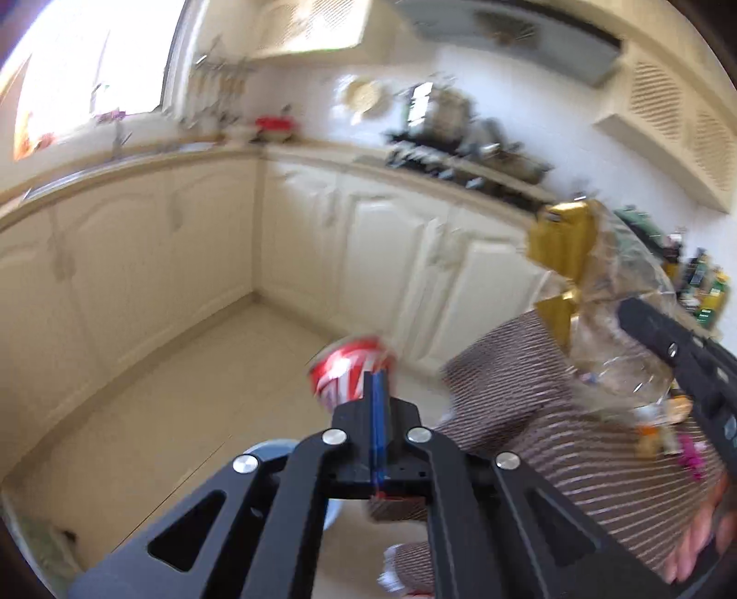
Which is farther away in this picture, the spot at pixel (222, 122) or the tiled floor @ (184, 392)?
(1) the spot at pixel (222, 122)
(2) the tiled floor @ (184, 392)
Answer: 1
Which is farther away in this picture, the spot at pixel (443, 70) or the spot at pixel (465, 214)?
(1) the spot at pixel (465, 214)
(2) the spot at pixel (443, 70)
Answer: 2
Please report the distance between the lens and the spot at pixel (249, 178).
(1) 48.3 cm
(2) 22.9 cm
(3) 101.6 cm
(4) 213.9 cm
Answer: 3
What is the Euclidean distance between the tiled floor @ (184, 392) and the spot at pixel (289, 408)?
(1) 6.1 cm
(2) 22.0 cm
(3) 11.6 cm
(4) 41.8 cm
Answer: 4
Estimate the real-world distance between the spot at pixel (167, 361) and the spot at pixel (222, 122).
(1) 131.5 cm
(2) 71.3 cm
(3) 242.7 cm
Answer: 1
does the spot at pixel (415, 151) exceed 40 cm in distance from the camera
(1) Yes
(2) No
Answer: 1
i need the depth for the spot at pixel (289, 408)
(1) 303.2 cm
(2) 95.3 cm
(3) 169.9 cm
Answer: 2
